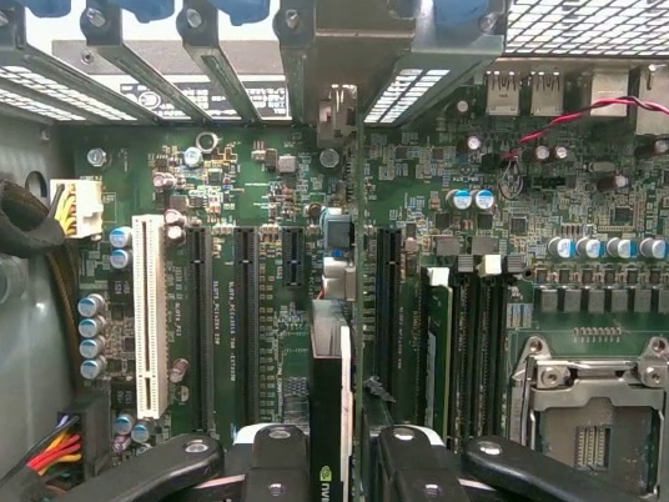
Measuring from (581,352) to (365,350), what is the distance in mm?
97

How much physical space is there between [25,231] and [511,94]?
0.187 metres

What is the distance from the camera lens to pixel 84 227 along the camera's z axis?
7.54 inches

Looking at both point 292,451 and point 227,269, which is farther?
point 227,269

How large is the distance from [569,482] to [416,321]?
0.129 meters

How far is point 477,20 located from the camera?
0.101m

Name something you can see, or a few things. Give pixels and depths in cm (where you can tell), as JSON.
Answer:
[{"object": "motherboard", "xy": [261, 186], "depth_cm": 21.1}, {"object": "gpu", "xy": [332, 361]}]

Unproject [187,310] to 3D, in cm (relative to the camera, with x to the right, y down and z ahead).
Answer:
(-6.4, 2.6, 21.3)

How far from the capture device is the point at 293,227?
0.695 feet

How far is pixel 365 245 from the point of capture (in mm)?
215

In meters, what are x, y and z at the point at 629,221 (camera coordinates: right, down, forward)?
(0.130, -0.013, 0.221)

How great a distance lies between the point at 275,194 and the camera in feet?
0.695

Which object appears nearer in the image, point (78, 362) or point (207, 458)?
point (207, 458)

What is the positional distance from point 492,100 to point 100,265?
0.585 ft

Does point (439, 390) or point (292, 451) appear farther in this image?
point (439, 390)

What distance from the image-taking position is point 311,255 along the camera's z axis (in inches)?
8.44

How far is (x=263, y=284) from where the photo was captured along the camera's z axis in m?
0.215

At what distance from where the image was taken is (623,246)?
0.217 m
